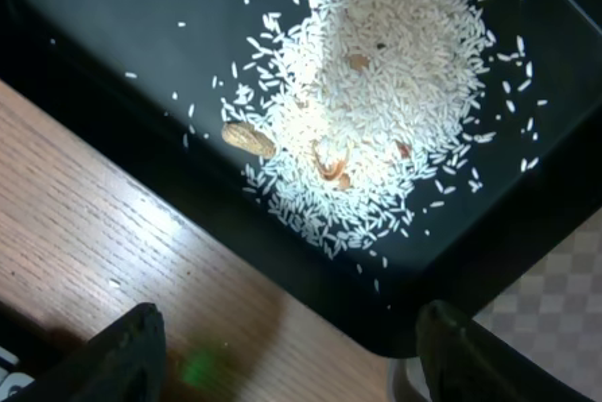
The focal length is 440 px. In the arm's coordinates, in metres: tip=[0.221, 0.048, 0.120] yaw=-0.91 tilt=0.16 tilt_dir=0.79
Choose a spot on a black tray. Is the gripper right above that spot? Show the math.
Black tray: pixel (97, 50)
Going straight down, the gripper lands at: (291, 162)
Offset right in the picture ≈ -0.092 m
Offset up in the picture ≈ 0.053 m
Picture right, in the arm's axes = (cos(yaw), sin(yaw)) = (cos(-0.91), sin(-0.91)) = (0.614, -0.790)
Picture up, in the arm's axes = (-sin(yaw), cos(yaw)) = (0.790, 0.614)
Move = offset right × picture right + offset up × picture up = -0.092 × (0.614, -0.790) + 0.053 × (0.790, 0.614) = (-0.015, 0.105) m
Target = tip + move = (0.221, 0.048) + (-0.015, 0.105) = (0.206, 0.153) m
Distance to move = √((-0.015)² + 0.105²) = 0.106 m
Lined up (within 0.02 m)? 0.106 ≥ 0.02, so no
